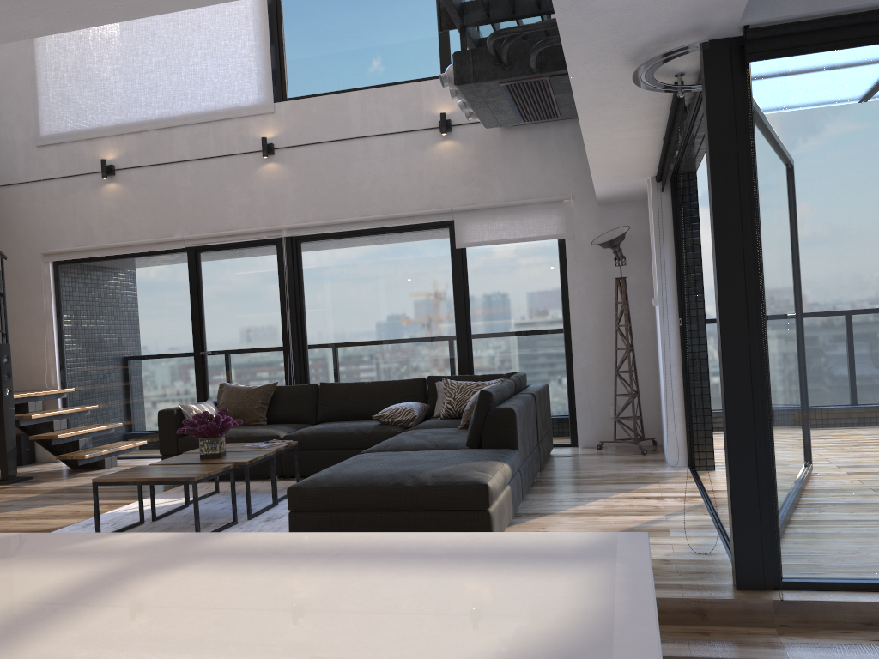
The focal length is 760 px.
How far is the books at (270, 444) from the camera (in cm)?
520.9
